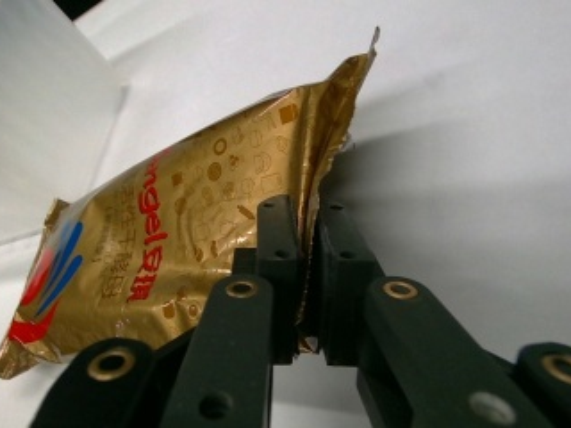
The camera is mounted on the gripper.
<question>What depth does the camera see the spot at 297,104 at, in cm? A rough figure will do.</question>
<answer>10 cm.</answer>
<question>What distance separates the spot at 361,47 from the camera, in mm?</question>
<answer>173 mm.</answer>
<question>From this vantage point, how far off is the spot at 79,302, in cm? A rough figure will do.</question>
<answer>13 cm.</answer>
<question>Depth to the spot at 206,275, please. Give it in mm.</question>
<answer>101 mm.</answer>
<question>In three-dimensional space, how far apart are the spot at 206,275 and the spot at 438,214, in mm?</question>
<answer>72 mm.</answer>
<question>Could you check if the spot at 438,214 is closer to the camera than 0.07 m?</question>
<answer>Nope.</answer>
